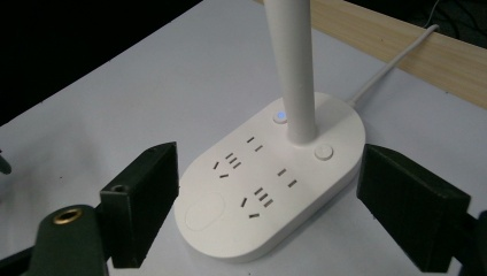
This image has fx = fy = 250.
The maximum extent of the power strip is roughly 0.176 meters.
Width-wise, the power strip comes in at 0.100 meters.
